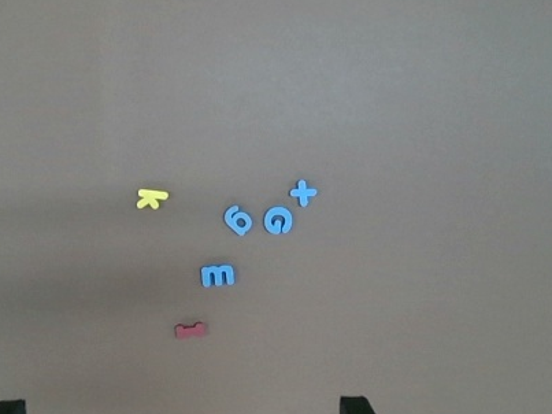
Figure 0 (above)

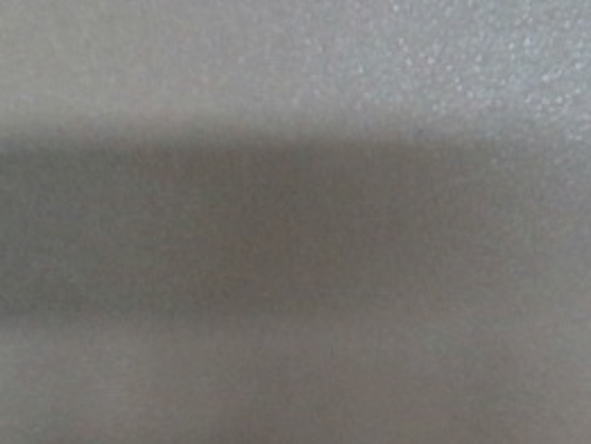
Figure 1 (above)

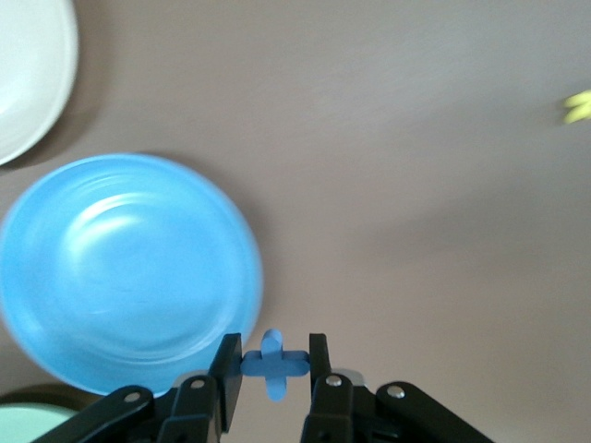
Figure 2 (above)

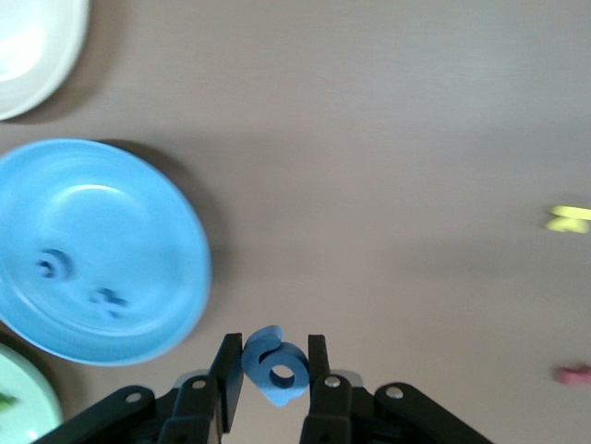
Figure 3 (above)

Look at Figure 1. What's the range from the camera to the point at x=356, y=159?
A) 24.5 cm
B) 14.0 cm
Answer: B
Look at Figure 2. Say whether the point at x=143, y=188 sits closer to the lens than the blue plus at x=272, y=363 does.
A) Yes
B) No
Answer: B
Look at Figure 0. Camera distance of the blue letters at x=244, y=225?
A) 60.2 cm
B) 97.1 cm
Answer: A
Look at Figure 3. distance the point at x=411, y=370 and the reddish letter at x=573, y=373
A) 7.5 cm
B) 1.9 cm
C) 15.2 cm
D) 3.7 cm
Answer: C
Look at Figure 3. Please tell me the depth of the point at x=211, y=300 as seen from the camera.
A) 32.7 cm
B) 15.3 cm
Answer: A
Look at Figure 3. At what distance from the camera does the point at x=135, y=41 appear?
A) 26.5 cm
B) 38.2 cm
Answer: A
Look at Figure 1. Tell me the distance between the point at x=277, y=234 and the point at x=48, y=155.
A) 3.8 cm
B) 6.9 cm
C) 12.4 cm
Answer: A
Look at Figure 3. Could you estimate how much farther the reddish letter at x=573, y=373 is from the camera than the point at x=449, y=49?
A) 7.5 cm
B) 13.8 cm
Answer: A
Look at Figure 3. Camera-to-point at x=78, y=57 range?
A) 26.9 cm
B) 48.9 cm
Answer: A
